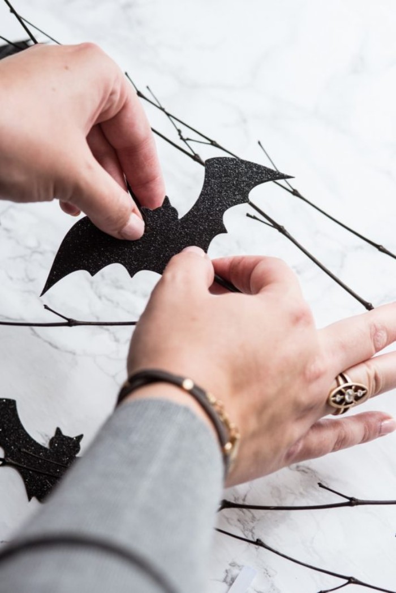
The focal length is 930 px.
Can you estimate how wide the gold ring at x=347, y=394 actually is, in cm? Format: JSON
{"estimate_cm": 1.8}
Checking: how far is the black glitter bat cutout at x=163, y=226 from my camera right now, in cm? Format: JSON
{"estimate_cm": 48.0}
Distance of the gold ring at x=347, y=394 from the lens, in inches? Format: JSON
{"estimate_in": 17.0}
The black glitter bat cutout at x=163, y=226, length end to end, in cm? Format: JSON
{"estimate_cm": 13.8}
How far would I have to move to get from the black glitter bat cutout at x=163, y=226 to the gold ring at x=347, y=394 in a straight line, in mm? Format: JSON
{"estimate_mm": 129}
